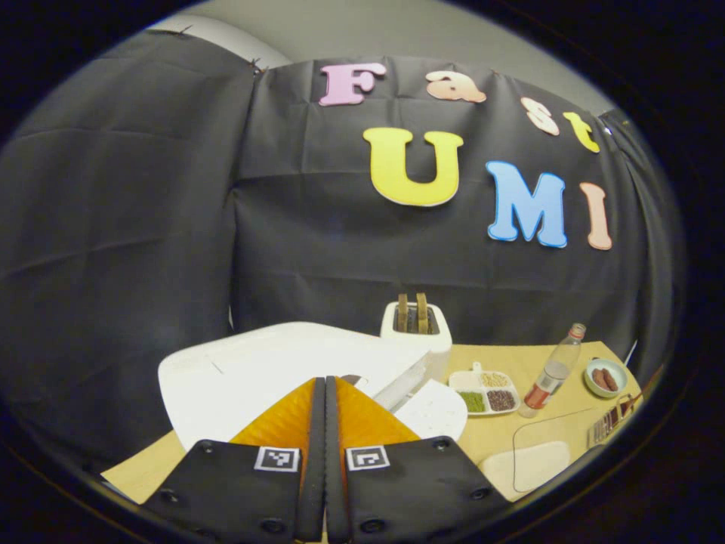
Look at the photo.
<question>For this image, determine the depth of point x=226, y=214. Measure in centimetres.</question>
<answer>82.9</answer>
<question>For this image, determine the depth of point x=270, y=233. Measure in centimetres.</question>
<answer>82.9</answer>
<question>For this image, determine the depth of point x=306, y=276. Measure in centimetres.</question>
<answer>82.4</answer>
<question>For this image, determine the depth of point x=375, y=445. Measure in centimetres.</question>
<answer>7.3</answer>
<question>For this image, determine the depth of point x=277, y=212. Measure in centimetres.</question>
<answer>81.7</answer>
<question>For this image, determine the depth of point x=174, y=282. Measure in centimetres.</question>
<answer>62.1</answer>
